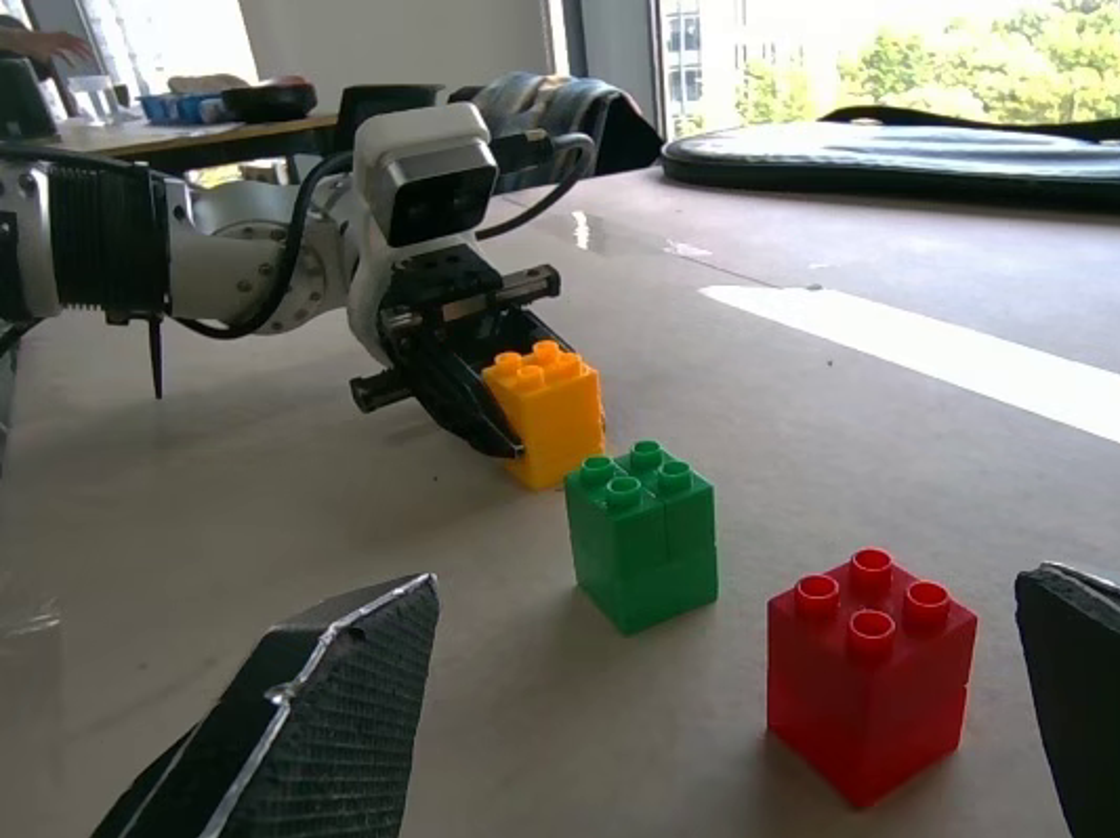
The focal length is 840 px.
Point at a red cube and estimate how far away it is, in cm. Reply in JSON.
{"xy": [870, 641], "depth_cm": 15.2}
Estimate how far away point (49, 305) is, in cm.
33.0
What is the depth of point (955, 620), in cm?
16.1
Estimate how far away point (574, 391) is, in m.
0.284
